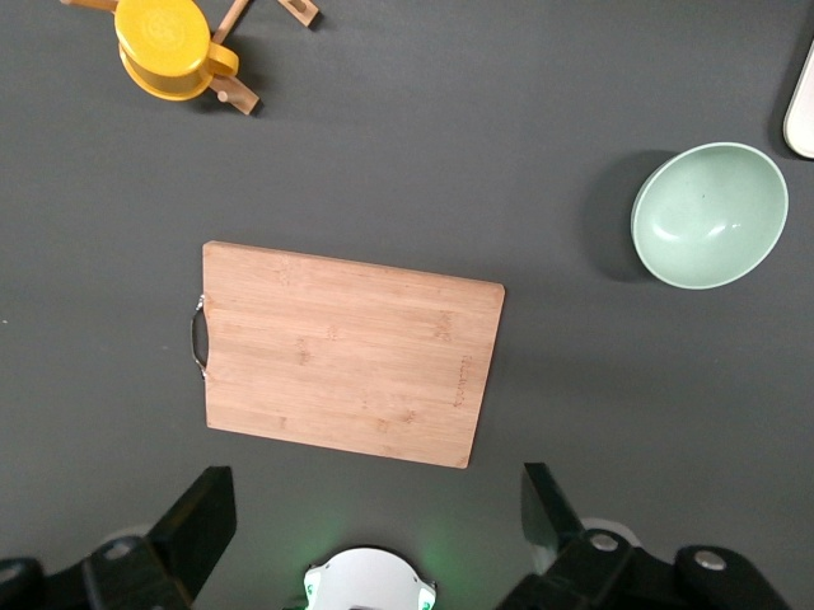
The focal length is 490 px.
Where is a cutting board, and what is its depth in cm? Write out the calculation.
Position in the image: (337, 355)
Edges: (208, 334), (486, 377)
Size in the image = √((486 − 208)² + (377 − 334)²) = 281 px
True size ≈ 32.3 cm
Depth = focal length × true size ÷ size in the image = 490 × 32.3 ÷ 281 = 56.3 cm
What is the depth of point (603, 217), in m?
0.505
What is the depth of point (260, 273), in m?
0.538
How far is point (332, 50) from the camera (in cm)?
46.8
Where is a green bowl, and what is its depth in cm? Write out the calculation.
Position in the image: (710, 210)
Edges: (680, 155), (741, 276)
Size in the image = √((741 − 680)² + (276 − 155)²) = 136 px
True size ≈ 12.8 cm
Depth = focal length × true size ÷ size in the image = 490 × 12.8 ÷ 136 = 46.1 cm
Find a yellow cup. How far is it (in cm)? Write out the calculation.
Position in the image: (171, 56)
Edges: (120, 50), (229, 50)
Size in the image = 229 − 120 = 109 px
True size ≈ 8.1 cm
Depth = focal length × true size ÷ size in the image = 490 × 8.1 ÷ 109 = 36.4 cm
